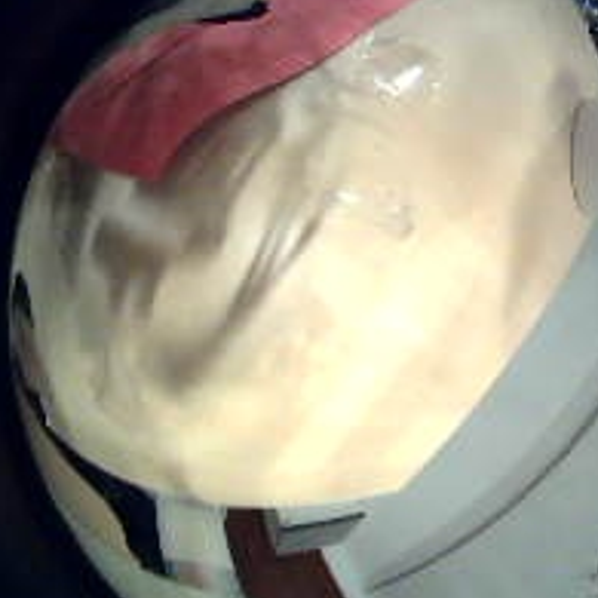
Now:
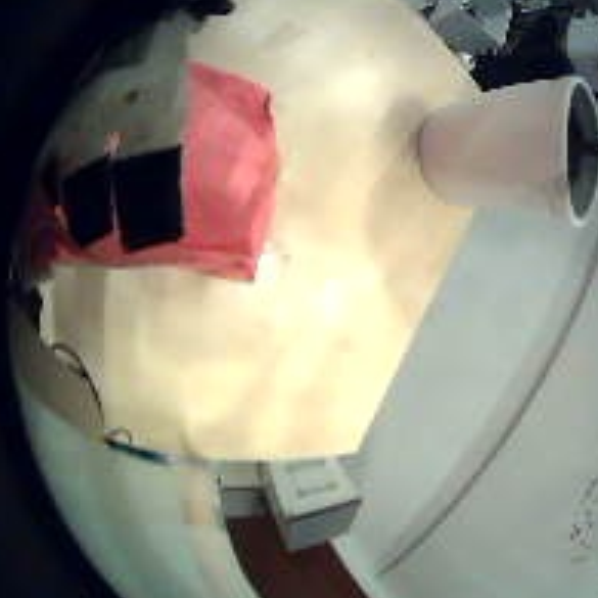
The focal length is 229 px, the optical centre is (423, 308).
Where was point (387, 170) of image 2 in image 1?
[548, 144]
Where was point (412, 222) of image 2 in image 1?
[551, 220]
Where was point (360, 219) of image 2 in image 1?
[511, 197]
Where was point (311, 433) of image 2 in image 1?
[356, 477]
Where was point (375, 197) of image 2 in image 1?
[531, 174]
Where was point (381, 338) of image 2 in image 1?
[478, 366]
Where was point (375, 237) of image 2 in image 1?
[518, 229]
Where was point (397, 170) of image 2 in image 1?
[554, 148]
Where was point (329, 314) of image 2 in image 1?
[436, 329]
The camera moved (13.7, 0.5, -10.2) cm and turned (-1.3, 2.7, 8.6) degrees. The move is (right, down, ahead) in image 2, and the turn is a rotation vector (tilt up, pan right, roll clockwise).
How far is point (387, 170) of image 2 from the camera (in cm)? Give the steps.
In image 1: (548, 144)
Lens distortion: too large to triangulate
Estimated depth ≈ 28.3 cm
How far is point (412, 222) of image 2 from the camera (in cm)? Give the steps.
In image 1: (551, 220)
Lens distortion: too large to triangulate
Estimated depth ≈ 34.2 cm
